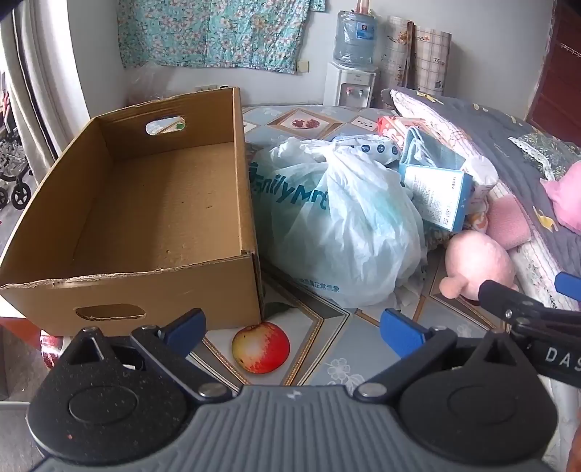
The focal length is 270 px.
Out of the point at (355, 68) and the point at (499, 406), which one is the farther away? -> The point at (355, 68).
How far is the point at (355, 68) to the point at (435, 225), in millimetres? -> Approximately 1528 millimeters.
How far off is the point at (140, 62) from whoever took this picture, in millimetres? -> Approximately 1229 millimeters.
Distance of the point at (113, 146) relative to the point at (413, 306), in millimetres? -> Approximately 557 millimeters.
Verify: the point at (435, 225) has smaller depth from the camera than the point at (147, 114). -> Yes.
Any idea how far the point at (147, 114) is from the point at (140, 62), in millimetres? -> Approximately 1464 millimeters.
